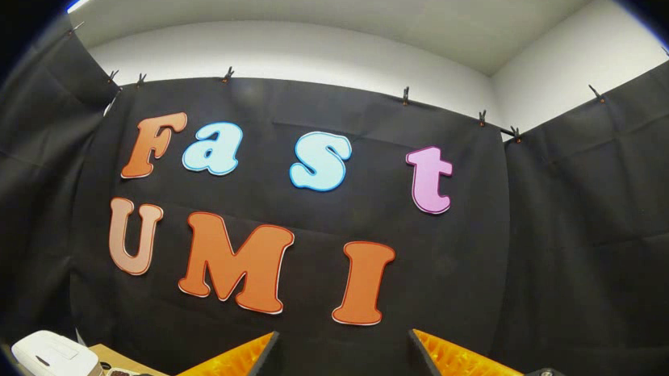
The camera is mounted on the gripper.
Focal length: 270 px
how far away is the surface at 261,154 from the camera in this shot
Approximately 86.8 cm.
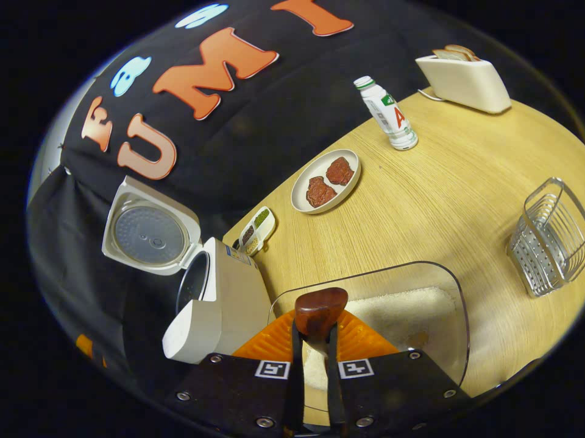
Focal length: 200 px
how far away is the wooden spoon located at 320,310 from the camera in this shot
Approximately 9.4 cm.
